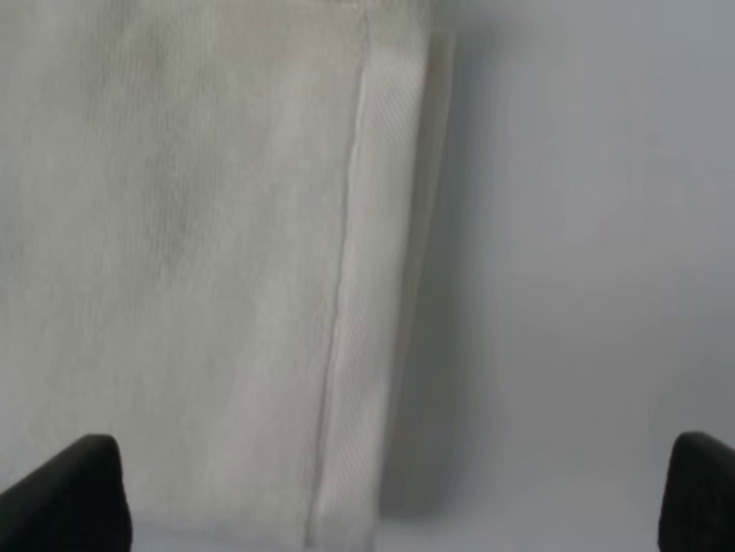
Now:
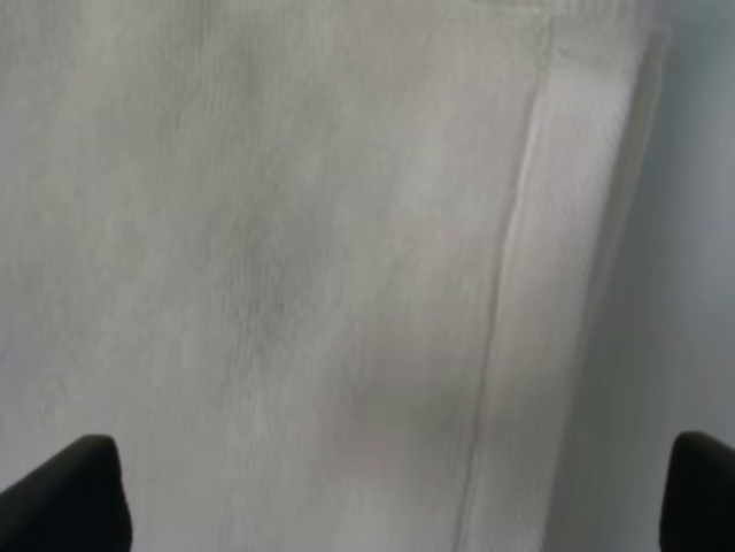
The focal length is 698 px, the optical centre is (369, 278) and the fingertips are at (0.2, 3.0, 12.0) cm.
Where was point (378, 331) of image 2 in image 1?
[260, 241]
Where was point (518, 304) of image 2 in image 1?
[362, 211]
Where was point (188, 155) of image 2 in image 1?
[111, 109]
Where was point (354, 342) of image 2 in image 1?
[242, 250]
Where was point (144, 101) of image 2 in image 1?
[78, 70]
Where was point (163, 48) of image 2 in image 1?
[93, 34]
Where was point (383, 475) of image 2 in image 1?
[265, 352]
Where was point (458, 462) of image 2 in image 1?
[323, 333]
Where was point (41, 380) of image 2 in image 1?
out of view
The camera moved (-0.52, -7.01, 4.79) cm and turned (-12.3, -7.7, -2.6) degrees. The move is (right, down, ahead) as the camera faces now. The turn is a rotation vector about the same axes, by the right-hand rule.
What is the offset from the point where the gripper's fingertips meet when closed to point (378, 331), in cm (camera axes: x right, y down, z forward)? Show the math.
Match in image 1: (260, 241)
Lens distortion: small
With the camera's turn undone = (260, 241) rotated by (12.3, 7.7, 2.6) degrees = (358, 85)
Disparity in y = 85 − 331 = -246 px
Pixels from centre = 85 − 278 = -193 px
Depth = (focal length × move down − pixels from centre × move ahead) ÷ disparity = (698 × (-7.01) − (-193) × 4.79) ÷ (-246) = (-4892.98 − (-924.47)) ÷ (-246) = -3968.51 ÷ (-246) = 16.1 cm
Right of the camera = (x − centre x) × depth ÷ focal length = (378 − 369) × 16.1 ÷ 698 = 0.2 cm
Down from the camera = (y − centre y) × depth ÷ focal length = (331 − 278) × 16.1 ÷ 698 = 1.2 cm
Offset = (right, down, depth) − fingertips = (0.2, 1.2, 16.1) − (0.2, 3.0, 12.0) = (0.0, -1.8, 4.1) cm
Between the fingers? no
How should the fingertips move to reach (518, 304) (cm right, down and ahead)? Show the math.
Match in image 1: (362, 211)
Lens distortion: small
With the camera's turn undone = (362, 211) rotated by (12.3, 7.7, 2.6) degrees = (465, 55)
Disparity in y = 55 − 304 = -249 px
Pixels from centre = 55 − 278 = -223 px
Depth = (focal length × move down − pixels from centre × move ahead) ÷ disparity = (698 × (-7.01) − (-223) × 4.79) ÷ (-249) = (-4892.98 − (-1068.17)) ÷ (-249) = -3824.81 ÷ (-249) = 15.4 cm
Right of the camera = (x − centre x) × depth ÷ focal length = (518 − 369) × 15.4 ÷ 698 = 3.3 cm
Down from the camera = (y − centre y) × depth ÷ focal length = (304 − 278) × 15.4 ÷ 698 = 0.6 cm
Offset = (right, down, depth) − fingertips = (3.3, 0.6, 15.4) − (0.2, 3.0, 12.0) = (3.1, -2.4, 3.4) cm
Between the fingers? no
